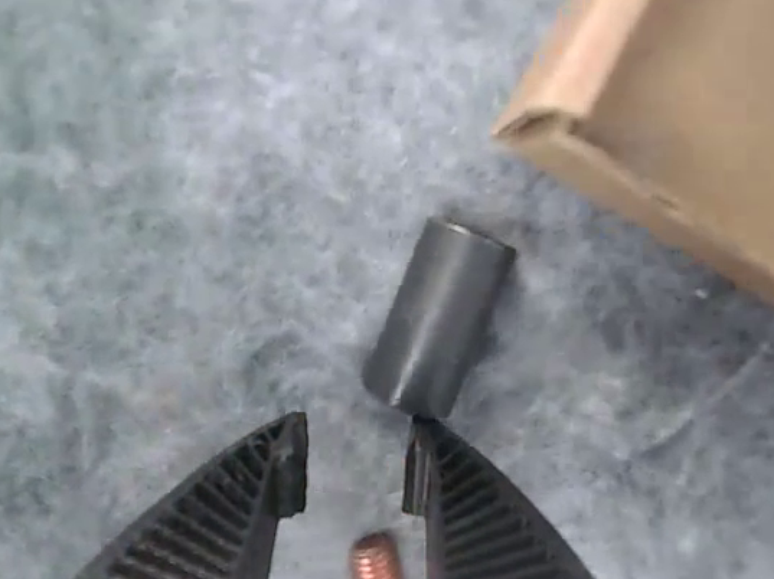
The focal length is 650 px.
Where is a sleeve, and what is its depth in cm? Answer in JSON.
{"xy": [440, 317], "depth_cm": 12.9}
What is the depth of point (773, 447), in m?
0.138
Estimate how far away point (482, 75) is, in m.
0.129
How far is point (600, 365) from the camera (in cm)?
13.8
